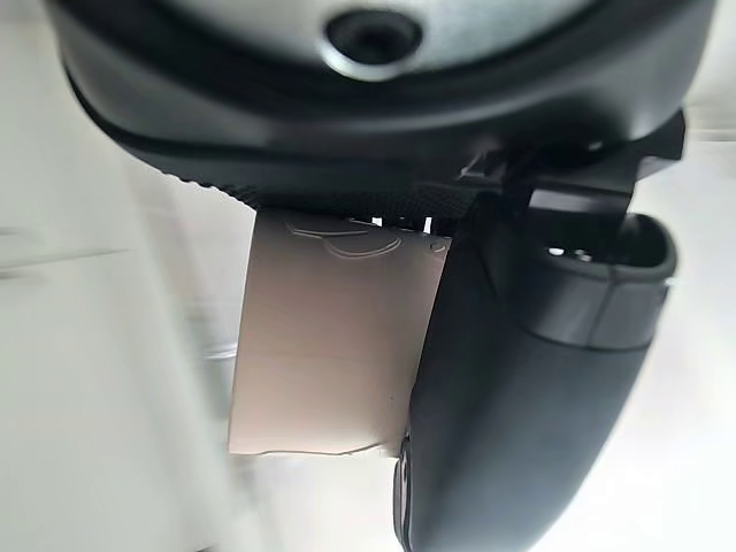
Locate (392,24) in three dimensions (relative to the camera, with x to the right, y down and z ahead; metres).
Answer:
(0.001, -0.035, 0.046)

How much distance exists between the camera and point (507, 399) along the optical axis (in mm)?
62

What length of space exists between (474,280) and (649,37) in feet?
0.130

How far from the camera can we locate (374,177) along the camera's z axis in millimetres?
63

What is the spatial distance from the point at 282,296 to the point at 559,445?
2.91 inches

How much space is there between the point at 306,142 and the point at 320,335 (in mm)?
56

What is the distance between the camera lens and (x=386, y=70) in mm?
50

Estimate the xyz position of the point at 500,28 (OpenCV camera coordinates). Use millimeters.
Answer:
(14, -32, 42)

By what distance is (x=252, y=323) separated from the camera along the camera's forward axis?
95 millimetres

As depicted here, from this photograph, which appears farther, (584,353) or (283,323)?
(283,323)

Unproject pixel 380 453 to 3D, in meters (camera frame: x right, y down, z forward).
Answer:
(-0.001, 0.045, 0.097)

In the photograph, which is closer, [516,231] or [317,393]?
[516,231]

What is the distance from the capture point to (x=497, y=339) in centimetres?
6.0

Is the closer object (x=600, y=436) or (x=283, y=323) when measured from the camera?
(x=600, y=436)

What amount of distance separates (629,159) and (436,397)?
5.6 centimetres

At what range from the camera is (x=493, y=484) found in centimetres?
7.1

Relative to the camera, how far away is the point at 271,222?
0.098 m

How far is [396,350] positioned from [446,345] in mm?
27

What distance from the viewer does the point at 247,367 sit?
0.093m

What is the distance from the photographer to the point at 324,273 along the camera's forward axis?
0.100m

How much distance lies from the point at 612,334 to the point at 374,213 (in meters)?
0.065
